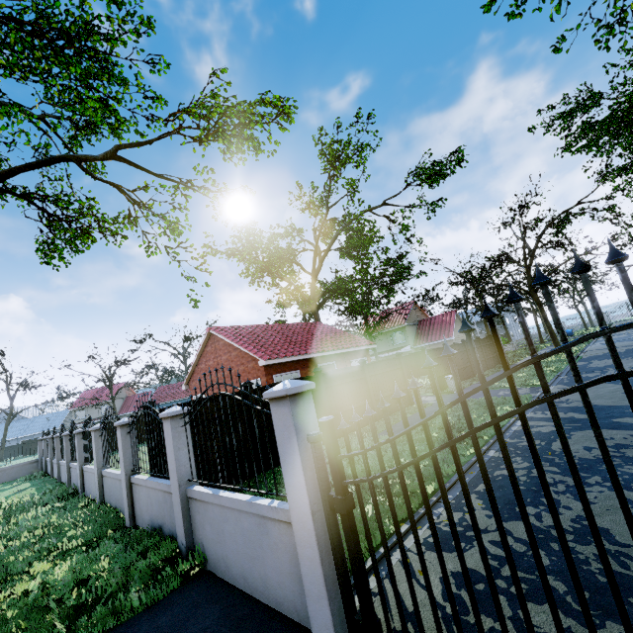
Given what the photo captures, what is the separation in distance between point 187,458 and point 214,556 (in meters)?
1.58

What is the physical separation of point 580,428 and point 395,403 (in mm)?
7459

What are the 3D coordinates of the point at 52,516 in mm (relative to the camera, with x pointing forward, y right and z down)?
(9406, -7834, 5952)

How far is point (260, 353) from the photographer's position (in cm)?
1761

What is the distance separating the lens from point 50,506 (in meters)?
10.9

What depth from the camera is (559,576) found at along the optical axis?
3.28 m

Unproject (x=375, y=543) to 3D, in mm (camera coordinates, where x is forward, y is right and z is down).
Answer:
(4734, 880, 3395)

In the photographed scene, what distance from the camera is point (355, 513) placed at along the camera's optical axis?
5336 millimetres

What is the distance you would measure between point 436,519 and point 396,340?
38.2m

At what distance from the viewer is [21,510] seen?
37.4 ft

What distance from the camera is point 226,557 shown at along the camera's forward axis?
4.56 m

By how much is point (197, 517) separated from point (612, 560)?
546 cm

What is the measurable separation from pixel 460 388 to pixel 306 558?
2.45 m

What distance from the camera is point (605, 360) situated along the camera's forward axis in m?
17.1

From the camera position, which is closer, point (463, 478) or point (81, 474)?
point (463, 478)

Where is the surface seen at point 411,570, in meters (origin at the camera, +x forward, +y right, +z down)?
(3.89, 1.17, 3.12)

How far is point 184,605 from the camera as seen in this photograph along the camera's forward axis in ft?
13.9

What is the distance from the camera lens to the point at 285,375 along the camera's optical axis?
18484mm

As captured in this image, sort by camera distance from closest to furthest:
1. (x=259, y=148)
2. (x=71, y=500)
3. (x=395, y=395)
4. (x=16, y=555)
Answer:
(x=395, y=395) < (x=16, y=555) < (x=71, y=500) < (x=259, y=148)

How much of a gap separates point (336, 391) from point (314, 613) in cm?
886

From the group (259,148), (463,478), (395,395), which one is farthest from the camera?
(259,148)

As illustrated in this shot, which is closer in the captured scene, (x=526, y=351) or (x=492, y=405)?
(x=492, y=405)

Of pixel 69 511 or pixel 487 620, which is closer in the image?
pixel 487 620
